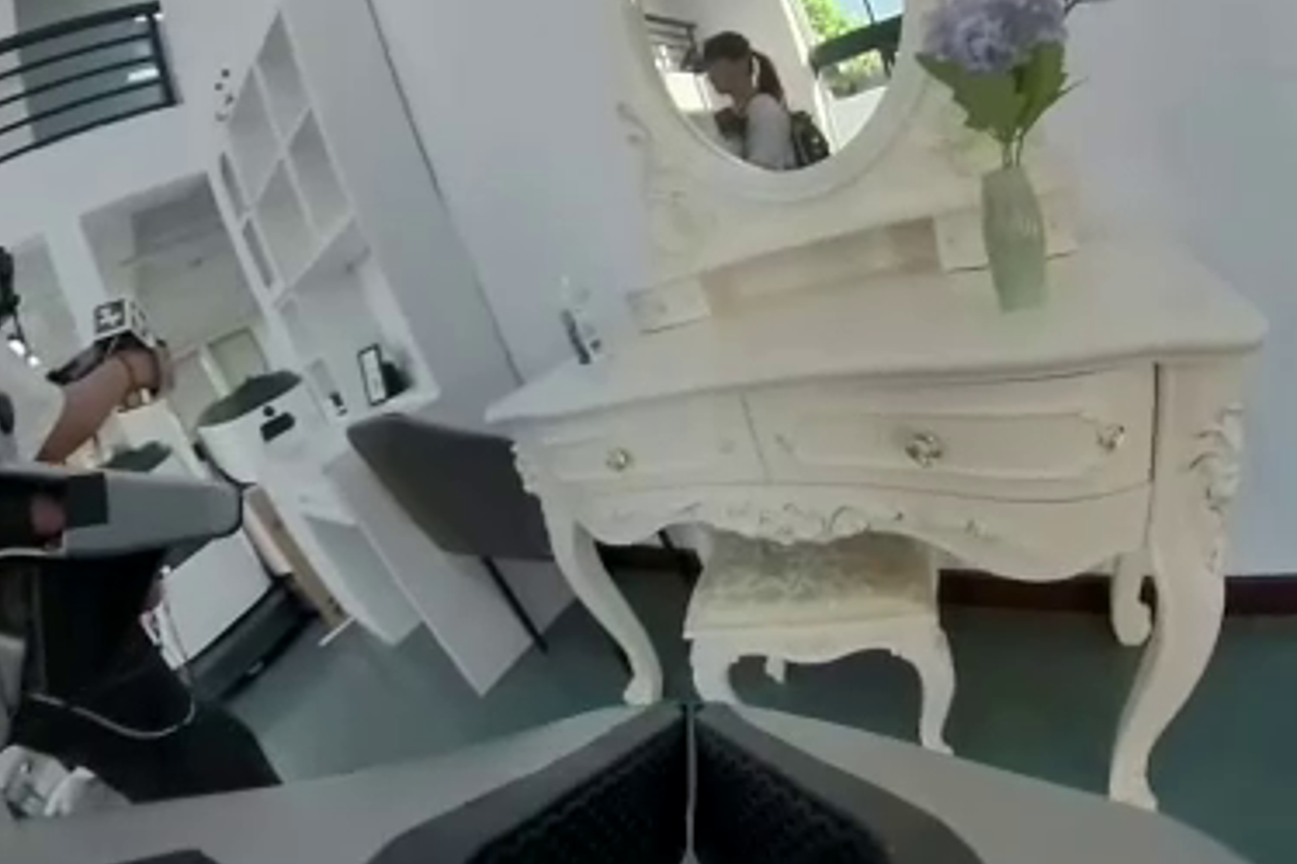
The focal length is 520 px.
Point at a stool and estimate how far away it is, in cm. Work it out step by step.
Location: (816, 598)
Endpoints: (684, 633), (944, 643)
Span in pixels = sqrt((944 - 684)**2 + (643 - 633)**2) = 260 px
Physical span ~ 36.4 cm
Distance = focal length * physical span / span in pixels = 520 * 36.4 / 260 = 72.8 cm
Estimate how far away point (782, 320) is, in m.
0.70
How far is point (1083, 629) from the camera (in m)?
0.88
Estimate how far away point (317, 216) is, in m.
1.20
